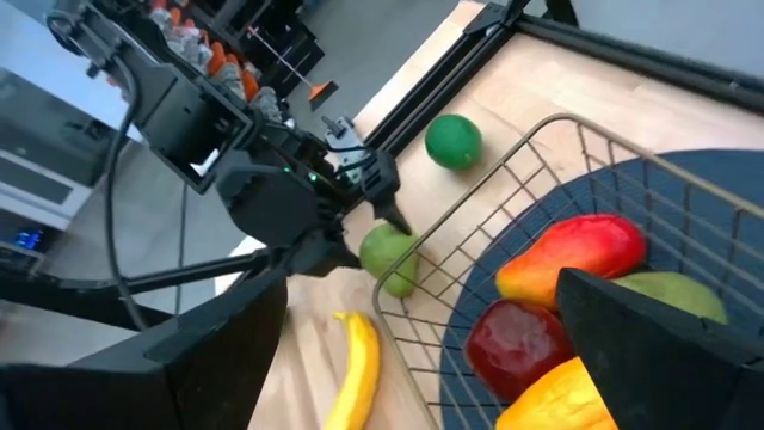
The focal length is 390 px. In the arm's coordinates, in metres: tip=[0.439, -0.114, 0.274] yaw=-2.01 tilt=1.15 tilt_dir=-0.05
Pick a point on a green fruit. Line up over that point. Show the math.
Green fruit: pixel (451, 137)
Where the gripper would land: (644, 419)
Gap right in the picture ≈ -0.085 m
Gap up in the picture ≈ 0.306 m
Picture right, in the arm's axes = (cos(yaw), sin(yaw)) = (cos(-2.01), sin(-2.01)) = (-0.425, -0.905)
Picture up, in the arm's axes = (-sin(yaw), cos(yaw)) = (0.905, -0.425)
Move = gap right · picture right + gap up · picture up = -0.085 · (-0.425, -0.905) + 0.306 · (0.905, -0.425) = (0.313, -0.053) m
New position = tip + move = (0.439, -0.114) + (0.313, -0.053) = (0.752, -0.167) m
Distance to move = √(0.313² + (-0.053)²) = 0.317 m
Lined up before moving (within 0.02 m)? 0.317 ≥ 0.02, so no
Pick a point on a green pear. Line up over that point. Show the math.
Green pear: pixel (670, 287)
Where the gripper would land: (644, 419)
Gap right in the picture ≈ 0.052 m
Gap up in the picture ≈ 0.063 m
Picture right, in the arm's axes = (cos(yaw), sin(yaw)) = (cos(-2.01), sin(-2.01)) = (-0.425, -0.905)
Picture up, in the arm's axes = (-sin(yaw), cos(yaw)) = (0.905, -0.425)
Move = gap right · picture right + gap up · picture up = 0.052 · (-0.425, -0.905) + 0.063 · (0.905, -0.425) = (0.035, -0.074) m
New position = tip + move = (0.439, -0.114) + (0.035, -0.074) = (0.474, -0.188) m
Distance to move = √(0.035² + (-0.074)²) = 0.082 m
Lined up before moving (within 0.02 m)? 0.082 ≥ 0.02, so no
